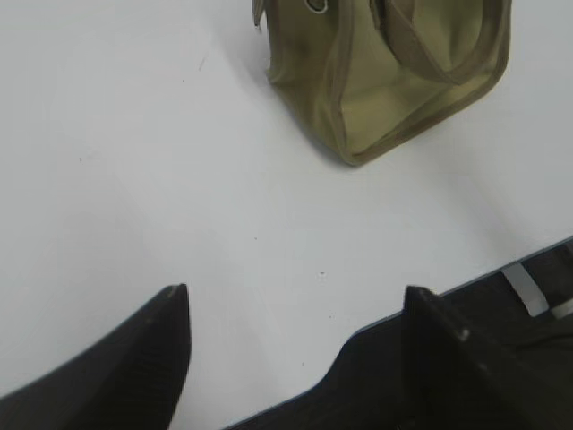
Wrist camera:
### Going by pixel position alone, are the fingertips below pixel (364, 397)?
no

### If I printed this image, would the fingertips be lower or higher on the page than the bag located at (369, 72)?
lower

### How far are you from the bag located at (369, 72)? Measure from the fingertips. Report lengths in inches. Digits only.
10.4

